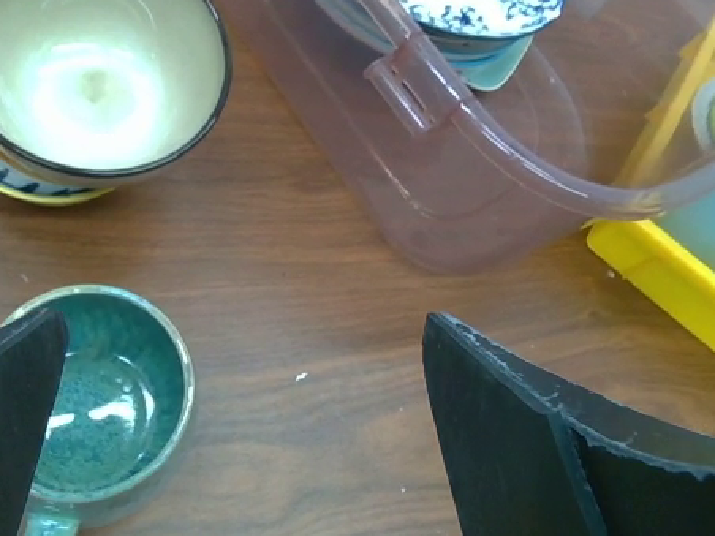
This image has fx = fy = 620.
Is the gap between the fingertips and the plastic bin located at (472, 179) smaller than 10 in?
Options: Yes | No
Yes
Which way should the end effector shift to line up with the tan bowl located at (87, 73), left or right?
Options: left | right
left
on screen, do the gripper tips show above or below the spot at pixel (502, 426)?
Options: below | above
above
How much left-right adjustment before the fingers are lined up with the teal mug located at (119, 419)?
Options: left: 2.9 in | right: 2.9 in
left: 2.9 in
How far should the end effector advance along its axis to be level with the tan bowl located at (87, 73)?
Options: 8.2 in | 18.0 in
8.2 in
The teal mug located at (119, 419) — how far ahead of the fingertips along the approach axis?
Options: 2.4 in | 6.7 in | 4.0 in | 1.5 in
2.4 in
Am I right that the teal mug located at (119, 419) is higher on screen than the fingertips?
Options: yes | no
no
